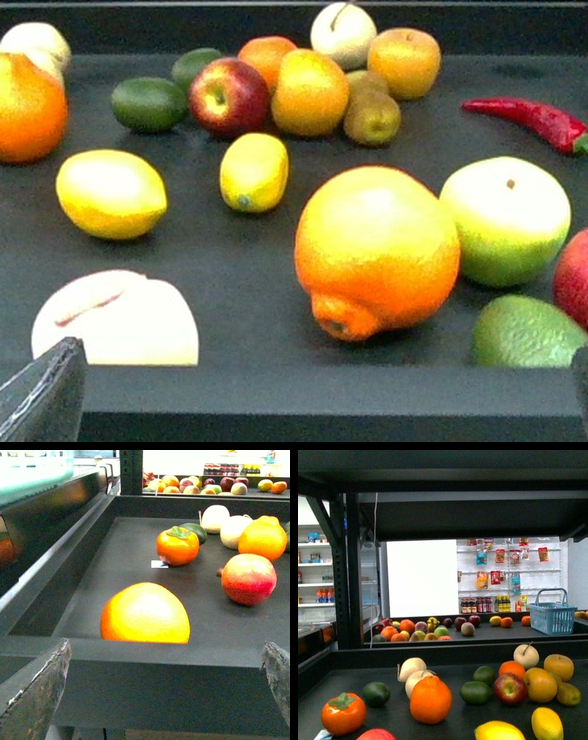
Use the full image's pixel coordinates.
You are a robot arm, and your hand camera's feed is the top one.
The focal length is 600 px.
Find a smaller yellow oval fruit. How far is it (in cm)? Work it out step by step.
Position in the image: (255, 172)
Edges: (219, 172), (288, 172)
Apparent size = 288 - 219 = 69 px
Physical size: about 5.6 cm
Depth = focal length * physical size / apparent size = 600 * 5.6 / 69 = 48.7 cm
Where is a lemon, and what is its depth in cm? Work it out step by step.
Position in the image: (111, 192)
Edges: (56, 194), (167, 194)
Apparent size = 167 - 56 = 111 px
Physical size: about 8.0 cm
Depth = focal length * physical size / apparent size = 600 * 8.0 / 111 = 43.2 cm
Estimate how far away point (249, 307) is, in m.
0.376
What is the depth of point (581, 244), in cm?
33.8
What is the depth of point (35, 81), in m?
0.554
